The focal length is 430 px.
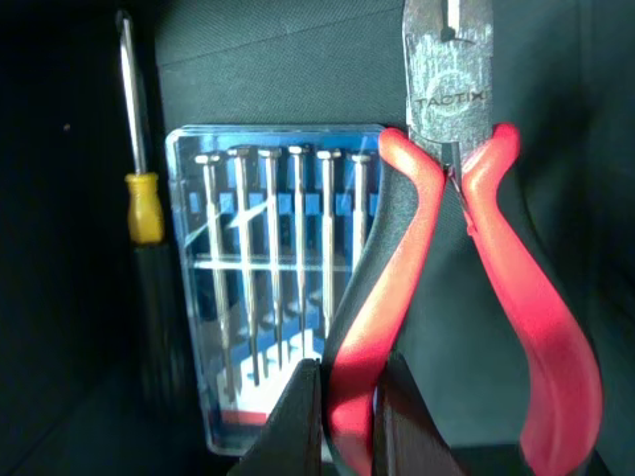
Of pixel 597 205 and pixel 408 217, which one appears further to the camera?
pixel 597 205

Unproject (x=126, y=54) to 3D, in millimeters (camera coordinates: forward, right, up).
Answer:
(136, -61, 59)

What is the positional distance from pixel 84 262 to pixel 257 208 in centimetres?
6.3

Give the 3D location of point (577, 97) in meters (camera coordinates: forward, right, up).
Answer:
(0.131, 0.081, 0.044)

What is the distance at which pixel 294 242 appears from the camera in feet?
0.507

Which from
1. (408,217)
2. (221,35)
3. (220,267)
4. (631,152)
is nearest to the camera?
(408,217)

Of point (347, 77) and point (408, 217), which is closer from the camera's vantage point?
point (408, 217)

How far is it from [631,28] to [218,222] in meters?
0.133

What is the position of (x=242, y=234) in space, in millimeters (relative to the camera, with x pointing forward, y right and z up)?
(155, -27, 1)

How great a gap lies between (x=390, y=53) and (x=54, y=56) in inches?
4.30

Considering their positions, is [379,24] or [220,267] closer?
[379,24]

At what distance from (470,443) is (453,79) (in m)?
0.168

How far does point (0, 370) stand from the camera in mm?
118

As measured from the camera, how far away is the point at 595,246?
140 millimetres

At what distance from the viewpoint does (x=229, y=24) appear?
13.4cm

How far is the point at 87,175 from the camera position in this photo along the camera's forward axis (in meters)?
0.152

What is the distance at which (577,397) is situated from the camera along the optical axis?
0.268ft

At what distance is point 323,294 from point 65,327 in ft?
0.286

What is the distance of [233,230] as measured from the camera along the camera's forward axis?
0.155 metres

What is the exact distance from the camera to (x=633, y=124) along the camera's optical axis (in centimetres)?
11.2

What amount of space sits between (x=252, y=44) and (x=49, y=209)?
0.085m

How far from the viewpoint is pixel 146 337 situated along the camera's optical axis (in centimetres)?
16.6

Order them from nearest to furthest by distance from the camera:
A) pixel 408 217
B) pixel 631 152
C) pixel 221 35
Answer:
pixel 408 217, pixel 631 152, pixel 221 35
